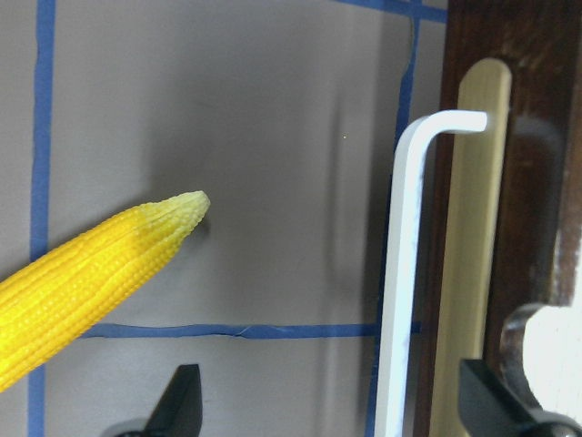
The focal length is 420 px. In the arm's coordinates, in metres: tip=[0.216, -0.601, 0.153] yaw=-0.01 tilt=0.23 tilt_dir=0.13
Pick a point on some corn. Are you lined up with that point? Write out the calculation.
Corn: pixel (53, 299)
Spot straight below the gripper: (265, 283)
Gap right in the image ≈ -0.124 m
Gap up in the image ≈ 0.012 m, ignoring height (the point only appears below the landing spot because of the viewpoint)
Image right, in the arm's axes = (cos(yaw), sin(yaw)) = (cos(-0.01), sin(-0.01)) = (1.000, -0.010)
Image up, in the arm's axes = (-sin(yaw), cos(yaw)) = (0.010, 1.000)
Move = gap right * image right + gap up * image up = -0.124 * (1.000, -0.010) + 0.012 * (0.010, 1.000) = (-0.124, 0.013) m
Goal = tip + move = (0.216, -0.601) + (-0.124, 0.013) = (0.092, -0.588) m
Distance to move = sqrt((-0.124)^2 + 0.013^2) = 0.125 m
Lined up (within 0.02 m)? 0.125 >= 0.02, so no
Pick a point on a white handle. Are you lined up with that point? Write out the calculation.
White handle: pixel (419, 134)
Spot straight below the gripper: (265, 283)
Gap right in the image ≈ 0.037 m
Gap up in the image ≈ 0.089 m
Image right, in the arm's axes = (cos(yaw), sin(yaw)) = (cos(-0.01), sin(-0.01)) = (1.000, -0.010)
Image up, in the arm's axes = (-sin(yaw), cos(yaw)) = (0.010, 1.000)
Move = gap right * image right + gap up * image up = 0.037 * (1.000, -0.010) + 0.089 * (0.010, 1.000) = (0.038, 0.089) m
Goal = tip + move = (0.216, -0.601) + (0.038, 0.089) = (0.254, -0.512) m
Distance to move = sqrt(0.038^2 + 0.089^2) = 0.097 m
Lined up (within 0.02 m)? 0.097 >= 0.02, so no
